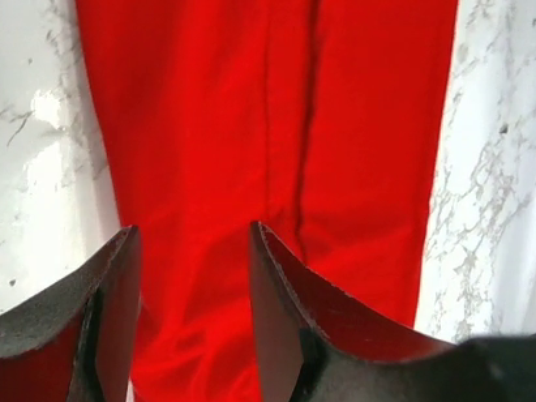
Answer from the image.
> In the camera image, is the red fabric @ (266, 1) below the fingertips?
No.
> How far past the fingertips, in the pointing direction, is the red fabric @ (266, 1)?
132 millimeters.
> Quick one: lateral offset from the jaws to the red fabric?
34 millimeters to the right.
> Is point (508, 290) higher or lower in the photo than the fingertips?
Lower.
